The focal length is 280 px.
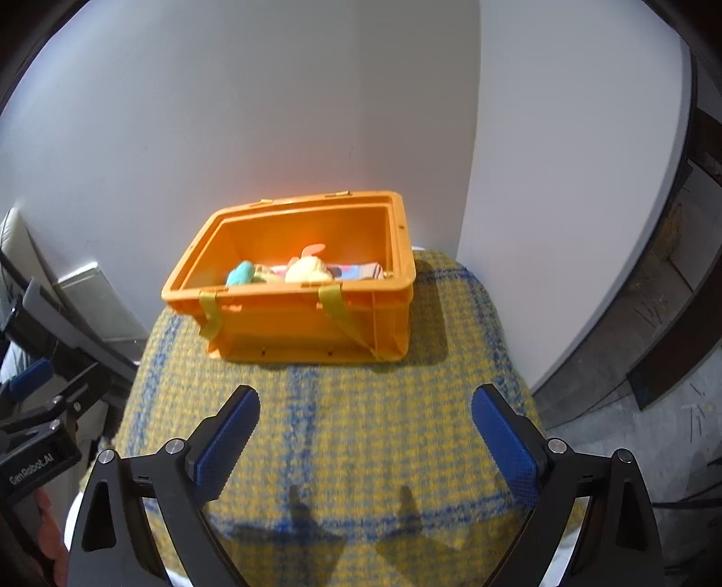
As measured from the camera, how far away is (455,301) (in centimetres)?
44.0

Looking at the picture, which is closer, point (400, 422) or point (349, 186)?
point (400, 422)

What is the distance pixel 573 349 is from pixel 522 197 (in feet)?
0.647

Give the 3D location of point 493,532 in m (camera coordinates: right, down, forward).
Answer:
(0.140, 0.246, 0.207)

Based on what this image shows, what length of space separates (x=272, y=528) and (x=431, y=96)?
2.074 feet

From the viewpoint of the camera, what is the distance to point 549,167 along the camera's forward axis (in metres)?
0.224

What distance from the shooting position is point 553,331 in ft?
0.875

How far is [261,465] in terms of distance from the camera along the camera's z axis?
274mm

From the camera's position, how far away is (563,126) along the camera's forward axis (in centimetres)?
18.0

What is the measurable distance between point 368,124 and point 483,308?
35.8 cm

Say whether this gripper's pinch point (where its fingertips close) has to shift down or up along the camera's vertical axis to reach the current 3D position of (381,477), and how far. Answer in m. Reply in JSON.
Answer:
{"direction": "down", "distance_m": 0.151}

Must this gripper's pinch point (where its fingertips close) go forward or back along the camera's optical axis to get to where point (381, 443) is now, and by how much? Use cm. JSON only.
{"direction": "forward", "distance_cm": 16.8}

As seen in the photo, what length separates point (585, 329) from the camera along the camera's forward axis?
8.54 inches

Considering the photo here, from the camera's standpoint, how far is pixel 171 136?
0.329 meters

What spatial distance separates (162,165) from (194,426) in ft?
1.529

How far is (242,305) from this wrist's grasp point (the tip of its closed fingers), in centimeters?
21.0

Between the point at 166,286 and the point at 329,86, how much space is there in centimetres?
37.6

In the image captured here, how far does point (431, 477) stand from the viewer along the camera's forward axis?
0.263m

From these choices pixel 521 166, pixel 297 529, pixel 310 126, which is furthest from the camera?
pixel 310 126

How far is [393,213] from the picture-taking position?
14.16 inches

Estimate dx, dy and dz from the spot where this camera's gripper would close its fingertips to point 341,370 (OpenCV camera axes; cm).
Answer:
(-3.5, 4.5, 23.5)

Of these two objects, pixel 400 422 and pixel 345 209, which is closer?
pixel 400 422

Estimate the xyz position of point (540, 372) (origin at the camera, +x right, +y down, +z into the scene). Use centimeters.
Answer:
(22.1, 8.0, 29.6)

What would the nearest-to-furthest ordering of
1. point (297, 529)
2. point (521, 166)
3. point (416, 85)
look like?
point (297, 529), point (521, 166), point (416, 85)

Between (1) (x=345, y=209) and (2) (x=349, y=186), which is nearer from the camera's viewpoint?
(1) (x=345, y=209)

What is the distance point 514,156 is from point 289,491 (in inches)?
19.64

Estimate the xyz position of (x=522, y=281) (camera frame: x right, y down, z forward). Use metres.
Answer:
(0.208, -0.038, 0.328)
